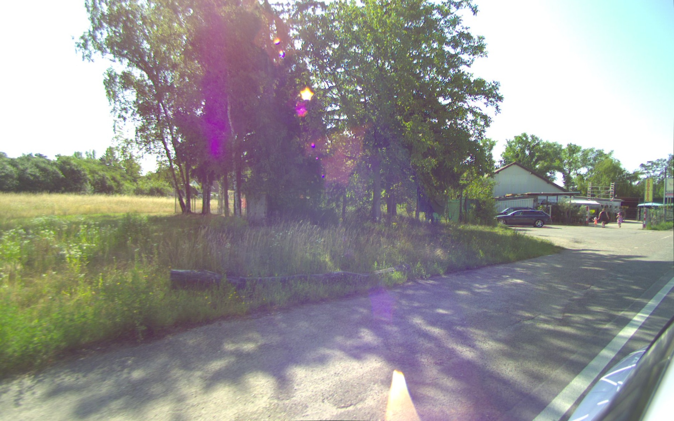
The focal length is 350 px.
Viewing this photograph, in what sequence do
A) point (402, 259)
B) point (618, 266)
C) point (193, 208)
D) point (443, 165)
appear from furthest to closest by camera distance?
point (193, 208) → point (443, 165) → point (618, 266) → point (402, 259)

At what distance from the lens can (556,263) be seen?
9.88 meters

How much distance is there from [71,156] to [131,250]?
68.0 metres

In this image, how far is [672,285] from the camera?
271 inches

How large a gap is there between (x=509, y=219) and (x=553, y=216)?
8989 mm

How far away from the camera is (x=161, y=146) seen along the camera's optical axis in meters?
24.4

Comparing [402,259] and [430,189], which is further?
[430,189]

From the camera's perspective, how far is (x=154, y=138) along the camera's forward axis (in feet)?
74.2

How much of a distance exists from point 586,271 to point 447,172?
30.4 ft

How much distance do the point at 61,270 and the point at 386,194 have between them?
44.9 ft

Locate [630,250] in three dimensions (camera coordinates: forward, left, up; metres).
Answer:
(13.42, -11.47, -1.62)

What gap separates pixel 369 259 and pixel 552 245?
1001cm

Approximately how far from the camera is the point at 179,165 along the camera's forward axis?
24.3 metres

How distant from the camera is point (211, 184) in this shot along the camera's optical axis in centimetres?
2493

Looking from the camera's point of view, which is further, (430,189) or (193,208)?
(193,208)

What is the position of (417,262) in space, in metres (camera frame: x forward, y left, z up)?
(8.20, -1.99, -1.26)

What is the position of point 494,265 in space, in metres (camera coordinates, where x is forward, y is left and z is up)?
(9.28, -4.32, -1.52)

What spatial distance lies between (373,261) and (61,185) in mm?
66589

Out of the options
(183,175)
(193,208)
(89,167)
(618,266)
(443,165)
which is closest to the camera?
(618,266)

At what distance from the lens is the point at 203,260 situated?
6607 millimetres

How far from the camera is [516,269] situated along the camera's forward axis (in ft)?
28.7

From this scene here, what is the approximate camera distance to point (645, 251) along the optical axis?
1302cm

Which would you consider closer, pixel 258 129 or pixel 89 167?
pixel 258 129
